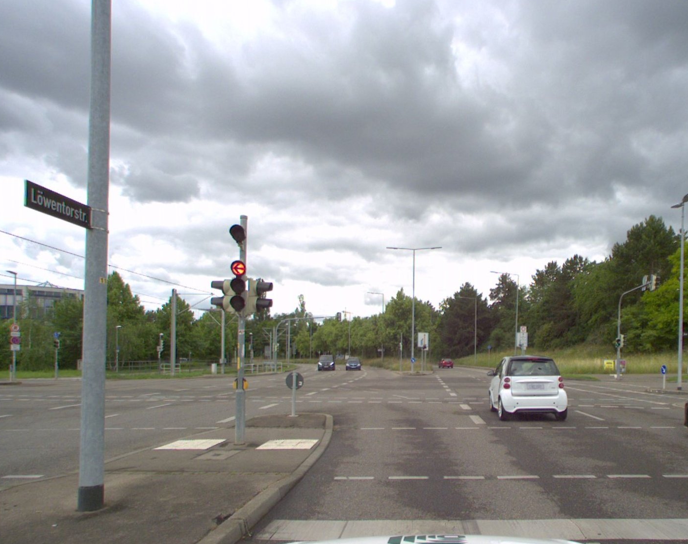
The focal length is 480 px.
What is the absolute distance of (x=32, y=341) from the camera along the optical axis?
166ft

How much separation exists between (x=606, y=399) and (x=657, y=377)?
19020 mm

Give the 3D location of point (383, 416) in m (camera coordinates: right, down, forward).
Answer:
(1.00, 3.57, 11.51)

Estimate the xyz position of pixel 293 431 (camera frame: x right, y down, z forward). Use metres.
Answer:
(-0.98, 3.13, 9.32)

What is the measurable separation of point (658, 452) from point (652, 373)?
32758mm

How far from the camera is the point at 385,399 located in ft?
55.3

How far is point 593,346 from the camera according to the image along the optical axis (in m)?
58.2

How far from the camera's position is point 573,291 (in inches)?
2482

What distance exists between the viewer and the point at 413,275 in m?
43.0

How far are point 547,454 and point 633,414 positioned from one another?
604 cm

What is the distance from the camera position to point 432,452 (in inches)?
281

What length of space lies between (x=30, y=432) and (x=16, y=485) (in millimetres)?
5913

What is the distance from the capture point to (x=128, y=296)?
69.1 metres

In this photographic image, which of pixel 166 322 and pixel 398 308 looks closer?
pixel 398 308

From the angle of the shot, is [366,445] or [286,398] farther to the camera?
[286,398]

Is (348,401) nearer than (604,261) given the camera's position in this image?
Yes

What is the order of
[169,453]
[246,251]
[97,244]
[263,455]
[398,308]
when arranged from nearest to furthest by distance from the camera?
[97,244], [263,455], [169,453], [246,251], [398,308]

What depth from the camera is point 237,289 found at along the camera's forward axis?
8.36 metres

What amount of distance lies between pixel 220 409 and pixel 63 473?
7.94m

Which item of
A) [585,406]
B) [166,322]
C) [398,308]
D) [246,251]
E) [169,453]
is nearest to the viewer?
[169,453]

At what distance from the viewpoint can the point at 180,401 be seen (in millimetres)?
18262

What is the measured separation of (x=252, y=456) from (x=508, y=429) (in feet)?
16.3

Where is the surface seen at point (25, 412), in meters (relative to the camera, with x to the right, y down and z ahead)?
(-9.33, 4.26, 15.40)
